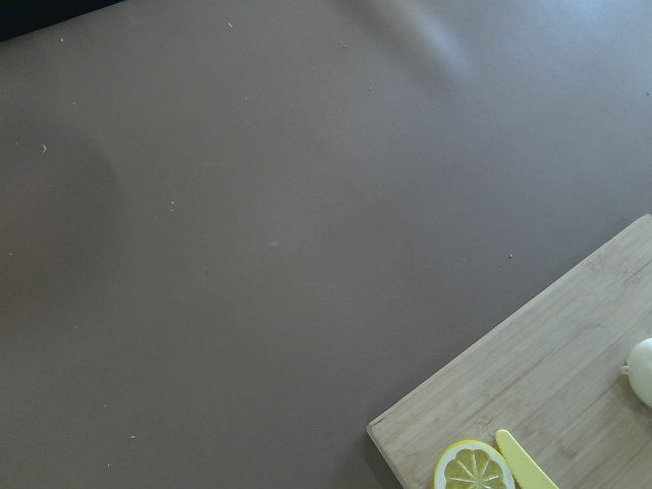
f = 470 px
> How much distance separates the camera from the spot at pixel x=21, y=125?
Looks like 41.3 centimeters.
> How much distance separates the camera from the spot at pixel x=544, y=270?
Looks like 42.0 centimeters.
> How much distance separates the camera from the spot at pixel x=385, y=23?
Looks like 51.2 centimeters.
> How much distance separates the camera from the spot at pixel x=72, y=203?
Looks like 39.1 centimeters.
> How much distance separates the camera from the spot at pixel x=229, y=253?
Looks like 39.1 centimeters.
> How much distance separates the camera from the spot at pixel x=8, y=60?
Looks like 43.7 centimeters.
